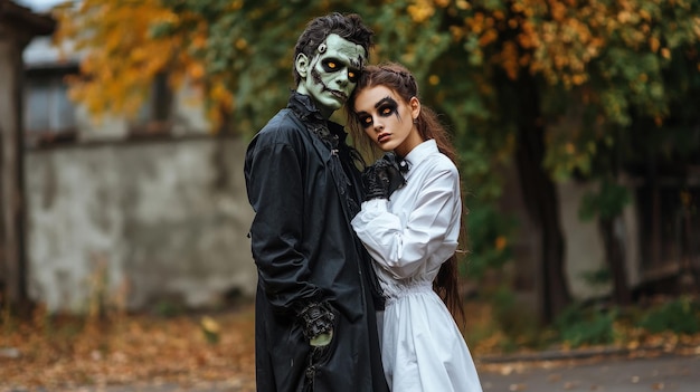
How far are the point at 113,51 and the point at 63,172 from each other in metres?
6.74

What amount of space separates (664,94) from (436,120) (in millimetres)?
6656

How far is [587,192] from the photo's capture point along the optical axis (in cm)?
1259

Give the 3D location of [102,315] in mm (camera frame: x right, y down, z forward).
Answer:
(-4631, 2237, 17938)

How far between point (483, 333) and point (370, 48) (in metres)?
8.82

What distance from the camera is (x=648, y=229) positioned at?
51.8ft

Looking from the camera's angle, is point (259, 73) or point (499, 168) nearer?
point (259, 73)

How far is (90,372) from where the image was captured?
11234 millimetres

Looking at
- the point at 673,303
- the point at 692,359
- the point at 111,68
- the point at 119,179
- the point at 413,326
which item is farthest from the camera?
the point at 119,179

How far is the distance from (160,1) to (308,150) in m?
8.27

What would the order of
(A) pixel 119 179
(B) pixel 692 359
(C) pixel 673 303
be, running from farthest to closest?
(A) pixel 119 179, (C) pixel 673 303, (B) pixel 692 359

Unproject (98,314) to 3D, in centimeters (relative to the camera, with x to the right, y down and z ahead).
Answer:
(-438, 207, 1675)

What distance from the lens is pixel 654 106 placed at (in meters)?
10.1

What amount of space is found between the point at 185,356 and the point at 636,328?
5.97 metres

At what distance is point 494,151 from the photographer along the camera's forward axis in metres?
11.4

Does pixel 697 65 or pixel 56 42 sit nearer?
pixel 697 65

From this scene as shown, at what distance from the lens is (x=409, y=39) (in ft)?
32.6

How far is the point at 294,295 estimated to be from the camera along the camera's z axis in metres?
3.60

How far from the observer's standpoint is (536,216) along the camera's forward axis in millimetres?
12383

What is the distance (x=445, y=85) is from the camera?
33.8 ft

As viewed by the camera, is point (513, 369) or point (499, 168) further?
point (499, 168)

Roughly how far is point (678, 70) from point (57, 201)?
1474 centimetres

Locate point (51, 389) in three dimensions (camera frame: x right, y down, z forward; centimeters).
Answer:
(-309, 200, 994)
